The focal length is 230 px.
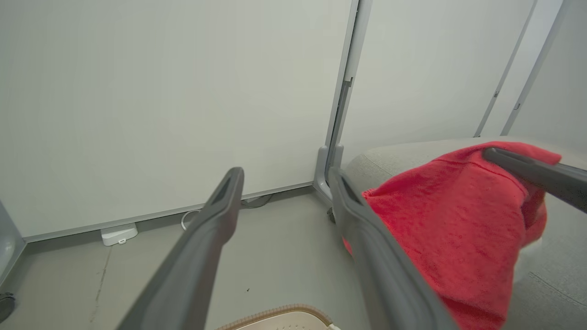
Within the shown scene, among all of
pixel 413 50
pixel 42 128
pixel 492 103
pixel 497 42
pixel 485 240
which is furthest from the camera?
pixel 492 103

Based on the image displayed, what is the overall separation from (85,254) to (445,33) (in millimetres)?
1433

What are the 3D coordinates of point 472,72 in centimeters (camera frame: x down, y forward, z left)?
(-40.5, 102.4, -84.3)

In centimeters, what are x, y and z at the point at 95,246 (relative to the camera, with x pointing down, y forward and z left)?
(26.1, 63.2, 58.0)

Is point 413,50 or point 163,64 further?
point 413,50

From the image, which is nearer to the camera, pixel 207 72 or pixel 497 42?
pixel 207 72

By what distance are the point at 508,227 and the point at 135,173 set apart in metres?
0.733

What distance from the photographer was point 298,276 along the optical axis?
2.042 feet

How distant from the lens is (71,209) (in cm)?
56.5

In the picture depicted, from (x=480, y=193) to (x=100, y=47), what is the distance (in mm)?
670

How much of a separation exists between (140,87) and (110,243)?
47.4cm

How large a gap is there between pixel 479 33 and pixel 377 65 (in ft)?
1.817

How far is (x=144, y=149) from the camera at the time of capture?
0.585 metres

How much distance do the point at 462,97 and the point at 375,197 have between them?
121.6 cm

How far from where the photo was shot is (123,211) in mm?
631

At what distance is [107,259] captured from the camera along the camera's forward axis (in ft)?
1.978

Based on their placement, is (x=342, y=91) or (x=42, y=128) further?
(x=342, y=91)

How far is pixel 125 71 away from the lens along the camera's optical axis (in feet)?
1.616

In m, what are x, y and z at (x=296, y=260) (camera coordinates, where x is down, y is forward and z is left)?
(0.308, 0.668, -0.009)

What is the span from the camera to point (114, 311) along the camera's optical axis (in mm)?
487

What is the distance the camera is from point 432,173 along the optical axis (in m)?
0.184

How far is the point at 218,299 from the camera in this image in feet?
1.778

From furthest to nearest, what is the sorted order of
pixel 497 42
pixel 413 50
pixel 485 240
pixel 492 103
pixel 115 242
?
pixel 492 103 > pixel 497 42 > pixel 413 50 > pixel 115 242 > pixel 485 240
